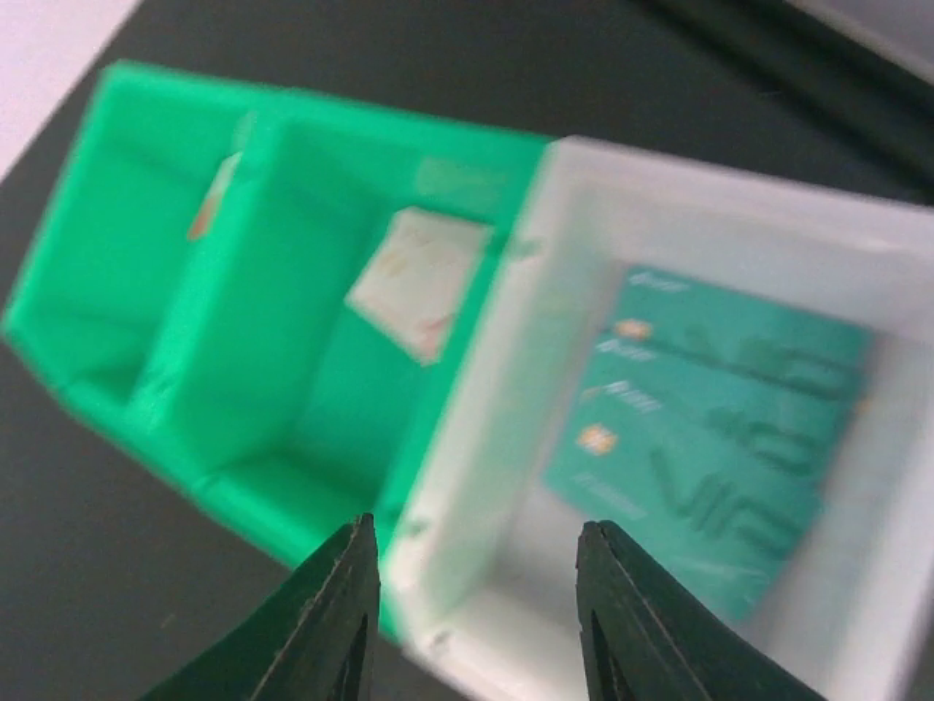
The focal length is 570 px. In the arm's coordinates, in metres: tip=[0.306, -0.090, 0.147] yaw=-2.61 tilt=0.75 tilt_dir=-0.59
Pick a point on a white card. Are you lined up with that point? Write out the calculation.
White card: pixel (410, 288)
Spot straight below the gripper: (609, 509)
Error right in the picture ~ -0.086 m
Error up in the picture ~ 0.100 m
Picture right, in the arm's axes = (cos(yaw), sin(yaw)) = (cos(-2.61), sin(-2.61)) = (-0.862, -0.507)
Picture up, in the arm's axes = (-sin(yaw), cos(yaw)) = (0.507, -0.862)
Move = error right * picture right + error up * picture up = -0.086 * (-0.862, -0.507) + 0.100 * (0.507, -0.862) = (0.125, -0.043) m
Target = tip + move = (0.306, -0.090) + (0.125, -0.043) = (0.431, -0.133) m
Length of the move = sqrt(0.125**2 + (-0.043)**2) = 0.132 m
Lined up (within 0.02 m)? 0.132 >= 0.02, so no
